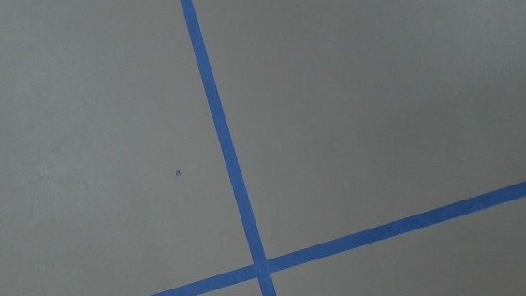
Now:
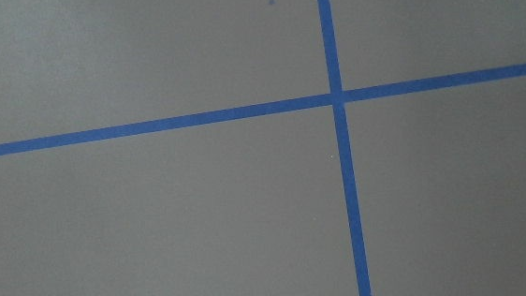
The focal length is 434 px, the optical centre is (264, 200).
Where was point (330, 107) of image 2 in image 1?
[256, 280]
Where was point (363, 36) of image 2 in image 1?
[280, 194]
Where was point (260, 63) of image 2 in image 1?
[173, 241]
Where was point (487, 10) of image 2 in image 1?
[413, 145]
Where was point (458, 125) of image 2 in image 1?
[407, 283]
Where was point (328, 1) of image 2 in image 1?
[236, 163]
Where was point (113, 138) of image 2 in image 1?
out of view
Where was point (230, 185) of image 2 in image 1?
out of view
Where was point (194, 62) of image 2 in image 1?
[103, 250]
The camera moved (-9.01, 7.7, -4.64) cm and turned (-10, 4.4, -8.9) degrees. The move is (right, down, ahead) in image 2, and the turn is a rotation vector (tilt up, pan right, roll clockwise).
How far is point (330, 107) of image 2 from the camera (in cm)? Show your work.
Match in image 1: (256, 280)
Lens distortion: small
Without the rotation = (256, 280) rotated by (10, -4.4, 8.9) degrees = (217, 199)
Disparity in x = 217 - 330 = -113 px
Pixels from centre = 217 - 264 = -47 px
Depth = (focal length * move right - pixels from centre * move ahead) / disparity = (434 * (-9.01) - (-47) * (-4.64)) / (-113) = (-3910.34 - 218.08) / (-113) = -4128.42 / (-113) = 36.5 cm
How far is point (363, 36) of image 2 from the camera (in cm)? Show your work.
Match in image 1: (280, 194)
Lens distortion: small
Without the rotation = (280, 194) rotated by (10, -4.4, 8.9) degrees = (253, 118)
Disparity in x = 253 - 363 = -110 px
Pixels from centre = 253 - 264 = -11 px
Depth = (focal length * move right - pixels from centre * move ahead) / disparity = (434 * (-9.01) - (-11) * (-4.64)) / (-110) = (-3910.34 - 51.04) / (-110) = -3961.38 / (-110) = 36.0 cm
